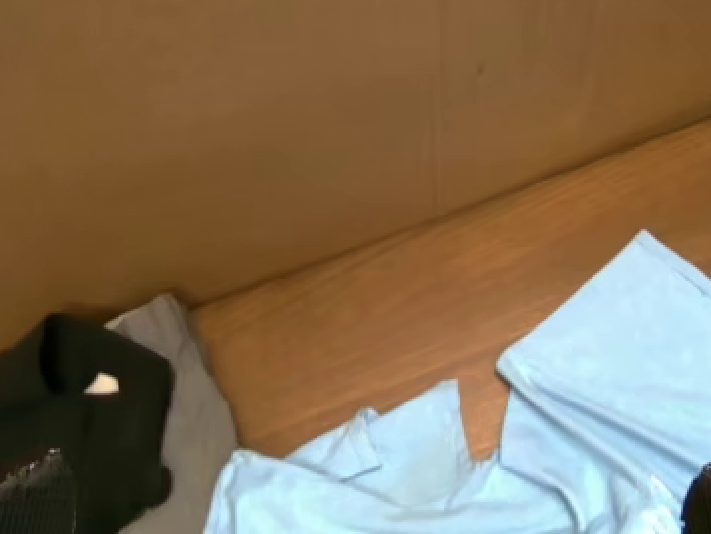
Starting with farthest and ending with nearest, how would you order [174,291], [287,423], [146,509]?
[174,291] > [287,423] > [146,509]

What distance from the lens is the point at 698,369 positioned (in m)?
0.57

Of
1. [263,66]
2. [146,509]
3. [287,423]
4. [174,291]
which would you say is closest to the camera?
[263,66]

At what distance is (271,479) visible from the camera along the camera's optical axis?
581 millimetres

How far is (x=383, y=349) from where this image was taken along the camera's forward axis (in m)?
0.65

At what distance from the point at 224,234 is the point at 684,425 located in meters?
0.45

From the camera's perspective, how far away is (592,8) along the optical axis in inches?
20.34

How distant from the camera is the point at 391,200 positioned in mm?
656

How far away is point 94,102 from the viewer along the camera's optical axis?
447 mm

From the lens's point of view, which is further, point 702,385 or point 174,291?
point 174,291

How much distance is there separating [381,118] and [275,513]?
35.0cm

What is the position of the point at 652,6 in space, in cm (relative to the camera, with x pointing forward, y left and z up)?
(53.8, -25.5, 22.3)

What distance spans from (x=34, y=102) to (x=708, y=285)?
1.951 ft

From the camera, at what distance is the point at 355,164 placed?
591mm

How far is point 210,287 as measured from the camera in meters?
0.69

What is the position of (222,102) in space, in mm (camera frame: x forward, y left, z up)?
(480, 98, 121)

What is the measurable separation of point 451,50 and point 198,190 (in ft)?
0.78

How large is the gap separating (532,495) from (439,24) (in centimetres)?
39.1

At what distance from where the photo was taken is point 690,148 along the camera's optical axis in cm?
70.1

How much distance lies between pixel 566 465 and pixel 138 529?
1.182ft

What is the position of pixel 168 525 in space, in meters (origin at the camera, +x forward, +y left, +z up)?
(0.534, 0.152, -0.209)

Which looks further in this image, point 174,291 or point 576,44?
point 174,291

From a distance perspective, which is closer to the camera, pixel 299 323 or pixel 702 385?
pixel 702 385
